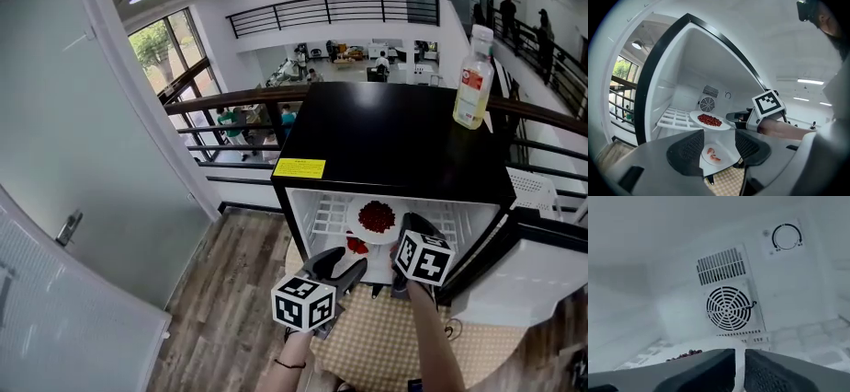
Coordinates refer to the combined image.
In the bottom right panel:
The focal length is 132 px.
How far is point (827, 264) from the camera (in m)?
0.171
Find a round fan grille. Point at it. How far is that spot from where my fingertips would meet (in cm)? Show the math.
Where the fingertips would meet: pixel (730, 348), depth ~ 10.7 cm
Round fan grille: pixel (729, 307), depth ~ 22.1 cm
Ahead = object depth - fingertip depth = 22.1 - 10.7 = 11.4 cm
Right of the fingertips ~ -0.7 cm
Down from the fingertips ~ -1.5 cm
Distance = sqrt(ahead**2 + right**2 + down**2) = sqrt(11.4**2 + (-0.7)**2 + (-1.5)**2) = 11.5 cm
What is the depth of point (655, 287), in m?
0.271
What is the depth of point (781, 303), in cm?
20.7
